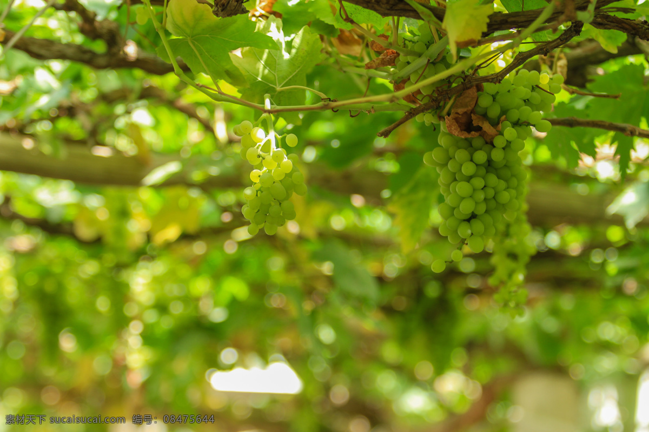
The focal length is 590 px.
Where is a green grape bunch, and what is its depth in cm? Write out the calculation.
Position in the image: (492, 168)
Edge pixels: (441, 271), (525, 69)
Size in pixels = √((525 - 441)² + (271 - 69)²) = 219 px
Real size ≈ 20.0 cm
Depth = focal length × real size / size in pixels = 590 × 20.0 / 219 = 53.9 cm
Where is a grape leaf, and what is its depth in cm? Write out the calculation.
Position in the image: (279, 66)
Edge pixels: (260, 102), (303, 27)
Size in pixels = √((303 - 260)² + (102 - 27)²) = 86 px
Real size ≈ 8.5 cm
Depth = focal length × real size / size in pixels = 590 × 8.5 / 86 = 58.3 cm
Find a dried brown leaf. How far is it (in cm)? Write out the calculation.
Position in the image: (470, 119)
Edge pixels: (454, 103), (492, 140)
Size in pixels = √((492 - 454)² + (140 - 103)²) = 53 px
Real size ≈ 4.7 cm
Depth = focal length × real size / size in pixels = 590 × 4.7 / 53 = 52.3 cm
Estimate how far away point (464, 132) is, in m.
0.53
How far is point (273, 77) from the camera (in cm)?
58.4
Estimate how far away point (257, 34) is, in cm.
55.6
